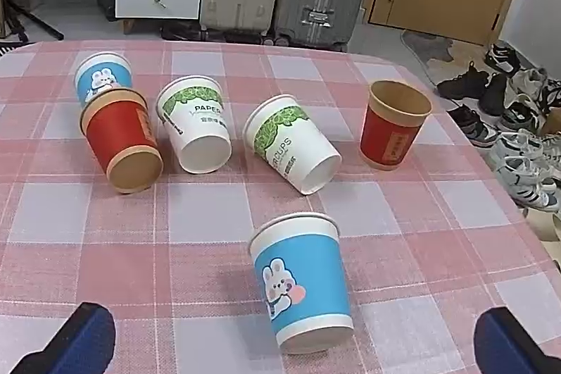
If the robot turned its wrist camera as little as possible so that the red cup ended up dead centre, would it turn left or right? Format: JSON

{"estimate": "right"}

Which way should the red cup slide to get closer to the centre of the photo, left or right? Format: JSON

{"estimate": "left"}

